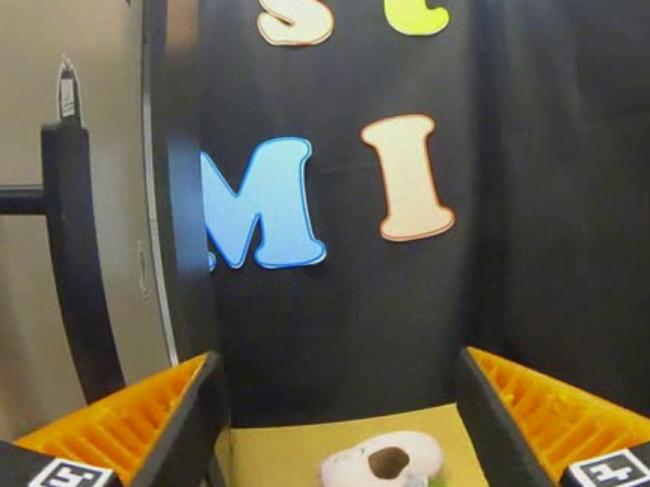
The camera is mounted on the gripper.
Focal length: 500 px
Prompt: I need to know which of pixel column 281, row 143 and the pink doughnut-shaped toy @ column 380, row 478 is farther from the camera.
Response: Pixel column 281, row 143

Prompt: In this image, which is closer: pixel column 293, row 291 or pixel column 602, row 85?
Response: Pixel column 602, row 85

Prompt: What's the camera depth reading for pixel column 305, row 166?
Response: Approximately 98.8 cm

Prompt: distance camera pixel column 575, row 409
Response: Approximately 10.9 cm

